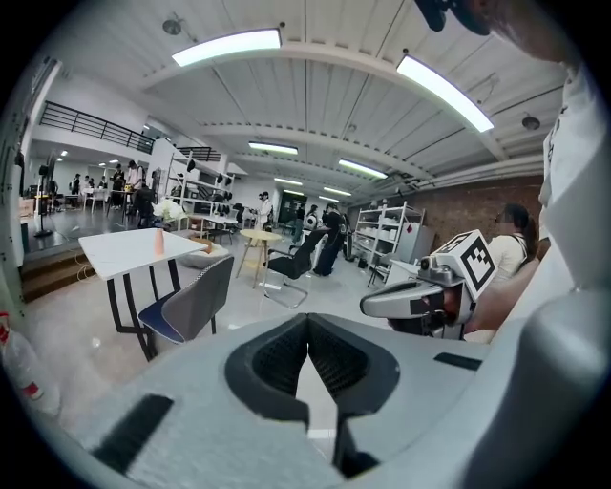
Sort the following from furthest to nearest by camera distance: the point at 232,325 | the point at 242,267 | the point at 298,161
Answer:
the point at 298,161, the point at 242,267, the point at 232,325

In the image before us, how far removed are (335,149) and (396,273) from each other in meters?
3.06

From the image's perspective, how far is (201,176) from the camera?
4683 millimetres

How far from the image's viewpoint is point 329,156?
3.56 meters

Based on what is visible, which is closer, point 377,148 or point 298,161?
point 377,148

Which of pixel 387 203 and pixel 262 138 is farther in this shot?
pixel 387 203

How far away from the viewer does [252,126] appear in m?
2.60

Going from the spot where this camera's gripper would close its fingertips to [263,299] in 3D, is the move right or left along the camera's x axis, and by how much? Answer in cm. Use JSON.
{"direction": "left", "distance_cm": 52.7}

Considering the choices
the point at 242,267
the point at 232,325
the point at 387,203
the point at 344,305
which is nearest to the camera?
the point at 232,325

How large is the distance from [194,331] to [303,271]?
130.3 centimetres

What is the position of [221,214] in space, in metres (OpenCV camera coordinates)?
(-2.514, -0.866, 4.007)

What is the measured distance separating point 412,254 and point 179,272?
4.11 meters

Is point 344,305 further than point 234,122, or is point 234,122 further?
point 234,122

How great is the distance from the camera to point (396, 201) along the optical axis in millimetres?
4093

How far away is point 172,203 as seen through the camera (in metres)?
0.56

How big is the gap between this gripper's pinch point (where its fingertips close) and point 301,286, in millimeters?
2285

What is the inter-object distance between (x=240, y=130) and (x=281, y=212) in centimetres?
291.8

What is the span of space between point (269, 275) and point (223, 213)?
9.645 ft

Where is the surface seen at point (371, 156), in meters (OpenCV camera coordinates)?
(1.480, -1.906, 2.717)

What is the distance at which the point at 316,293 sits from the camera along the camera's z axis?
2156mm

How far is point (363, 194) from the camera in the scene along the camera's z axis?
190.78 inches

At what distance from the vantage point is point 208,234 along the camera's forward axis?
3.00 m

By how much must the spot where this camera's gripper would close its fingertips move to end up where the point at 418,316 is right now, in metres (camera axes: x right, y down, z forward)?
(0.127, 0.034, 0.023)

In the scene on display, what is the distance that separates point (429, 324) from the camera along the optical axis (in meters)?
0.13

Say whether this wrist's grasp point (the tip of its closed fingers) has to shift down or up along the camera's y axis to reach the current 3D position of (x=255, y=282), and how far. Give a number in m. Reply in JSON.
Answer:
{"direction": "down", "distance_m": 0.491}

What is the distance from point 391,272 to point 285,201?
4.08 m

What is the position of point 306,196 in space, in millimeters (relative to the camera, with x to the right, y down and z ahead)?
(89, -1658, 4982)
